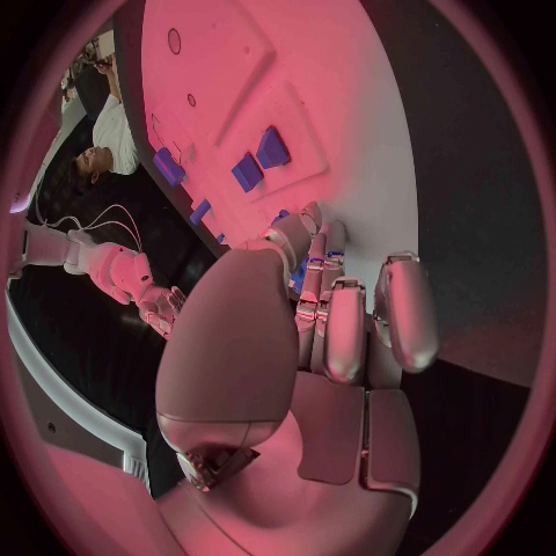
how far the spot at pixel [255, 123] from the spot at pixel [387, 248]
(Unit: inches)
4.9 in.
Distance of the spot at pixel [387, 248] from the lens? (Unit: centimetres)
10.8 cm.
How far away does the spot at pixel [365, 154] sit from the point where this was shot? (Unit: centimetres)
7.4 cm.
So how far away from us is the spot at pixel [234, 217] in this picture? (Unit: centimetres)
24.3 cm.
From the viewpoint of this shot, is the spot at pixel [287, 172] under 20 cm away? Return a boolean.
True
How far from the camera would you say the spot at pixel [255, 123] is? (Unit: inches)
3.6 in.
